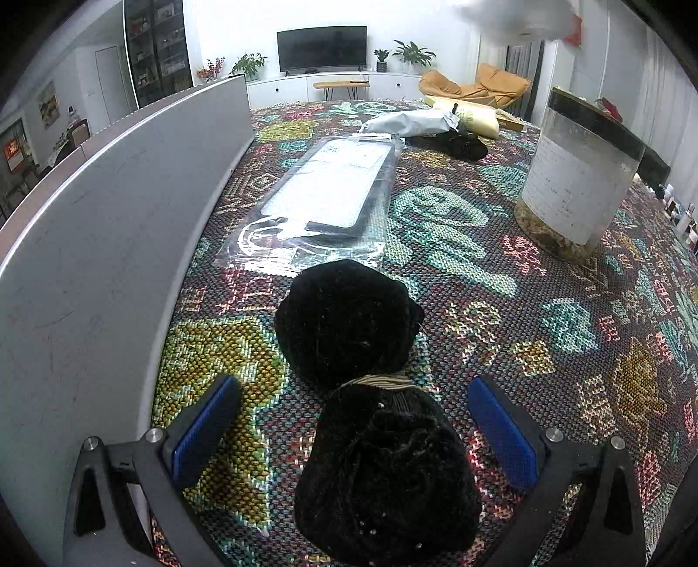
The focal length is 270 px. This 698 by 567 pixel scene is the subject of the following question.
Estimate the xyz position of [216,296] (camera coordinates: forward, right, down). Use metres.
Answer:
(0.162, -0.091, -0.002)

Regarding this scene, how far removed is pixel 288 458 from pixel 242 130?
364 millimetres

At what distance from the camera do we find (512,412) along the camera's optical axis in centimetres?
7.8

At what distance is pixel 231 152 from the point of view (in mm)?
259

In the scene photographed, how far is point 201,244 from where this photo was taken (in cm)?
19.5

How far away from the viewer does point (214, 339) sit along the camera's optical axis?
5.64 inches

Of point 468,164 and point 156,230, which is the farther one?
point 468,164

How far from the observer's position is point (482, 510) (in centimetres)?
8.6

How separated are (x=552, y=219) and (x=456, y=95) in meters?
1.99

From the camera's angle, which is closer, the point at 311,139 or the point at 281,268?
the point at 281,268

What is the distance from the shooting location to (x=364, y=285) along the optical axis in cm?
11.1

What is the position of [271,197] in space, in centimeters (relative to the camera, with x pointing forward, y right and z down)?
(22.2, -7.4, -9.2)

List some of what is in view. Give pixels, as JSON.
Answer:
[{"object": "wall-mounted tv", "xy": [321, 47]}]

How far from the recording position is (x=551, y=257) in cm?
18.9

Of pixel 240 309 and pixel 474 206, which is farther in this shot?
pixel 474 206

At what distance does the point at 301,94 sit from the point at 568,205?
287.3cm

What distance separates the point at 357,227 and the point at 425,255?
5.5 cm

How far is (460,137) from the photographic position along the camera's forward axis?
0.890ft
